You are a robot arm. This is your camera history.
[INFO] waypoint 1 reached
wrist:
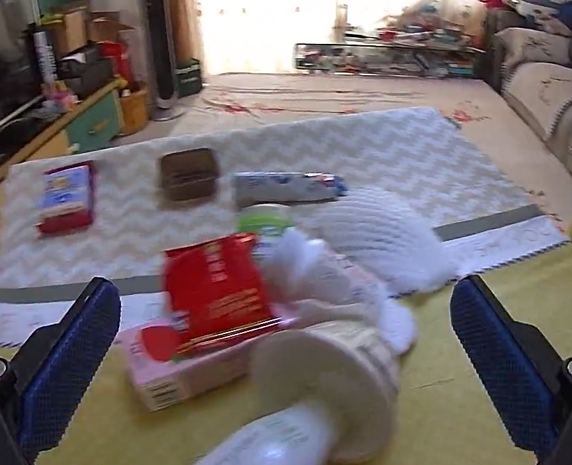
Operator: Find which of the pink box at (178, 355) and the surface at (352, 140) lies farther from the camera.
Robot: My answer is the surface at (352, 140).
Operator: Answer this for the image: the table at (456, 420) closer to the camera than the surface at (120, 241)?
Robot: yes
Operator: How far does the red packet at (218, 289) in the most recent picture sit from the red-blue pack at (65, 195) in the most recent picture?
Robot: They're about 10.0 inches apart.
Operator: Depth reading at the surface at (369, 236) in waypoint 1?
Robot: It's about 14.3 inches away.
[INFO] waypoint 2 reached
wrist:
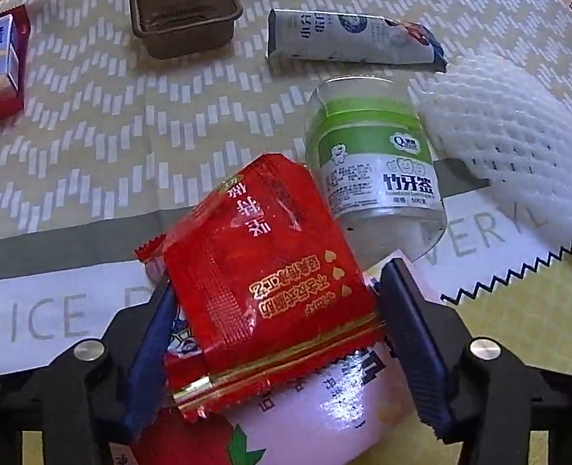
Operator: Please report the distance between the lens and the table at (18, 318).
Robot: Close to 6.0 inches.
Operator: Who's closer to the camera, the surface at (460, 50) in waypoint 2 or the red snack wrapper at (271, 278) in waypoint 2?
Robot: The nearer one is the red snack wrapper at (271, 278) in waypoint 2.
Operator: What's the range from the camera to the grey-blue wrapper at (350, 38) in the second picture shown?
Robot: Depth: 8.7 inches.
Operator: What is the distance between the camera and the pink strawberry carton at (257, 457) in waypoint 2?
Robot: Depth: 4.0 inches.
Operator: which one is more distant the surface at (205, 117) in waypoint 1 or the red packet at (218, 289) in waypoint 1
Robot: The surface at (205, 117) in waypoint 1, by depth.
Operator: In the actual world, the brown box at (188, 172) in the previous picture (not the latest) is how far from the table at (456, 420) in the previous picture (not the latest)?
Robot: Best guess: 14.4 inches.
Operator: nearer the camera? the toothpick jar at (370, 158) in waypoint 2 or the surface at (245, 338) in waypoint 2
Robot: Looks like the surface at (245, 338) in waypoint 2.
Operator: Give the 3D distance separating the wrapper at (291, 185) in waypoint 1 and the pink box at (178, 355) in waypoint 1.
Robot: Best guess: 9.3 inches.
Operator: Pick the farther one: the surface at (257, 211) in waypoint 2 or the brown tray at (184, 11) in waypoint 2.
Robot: Looks like the brown tray at (184, 11) in waypoint 2.
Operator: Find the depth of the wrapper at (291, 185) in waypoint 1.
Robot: Approximately 17.0 inches.
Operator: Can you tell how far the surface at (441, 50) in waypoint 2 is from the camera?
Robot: About 9.7 inches.
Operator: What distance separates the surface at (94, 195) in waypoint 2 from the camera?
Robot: Approximately 7.3 inches.
